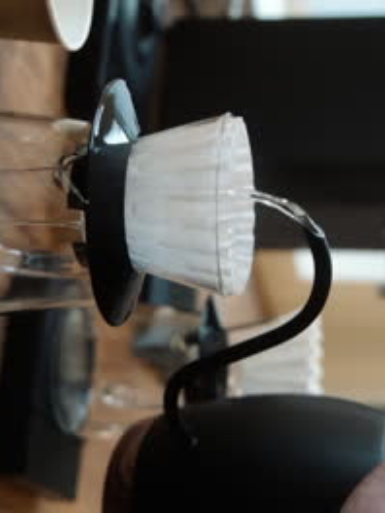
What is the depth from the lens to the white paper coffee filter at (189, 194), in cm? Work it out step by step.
Opposite edges: (226, 113), (225, 296)
Physical size across the view ≈ 9.8 cm
Apparent size = √((226 - 225)² + (296 - 113)²) = 183 px
Focal length ≈ 890 px
Distance from the camera = focal length · physical size / apparent size = 890 · 9.8 / 183 = 47.7 cm
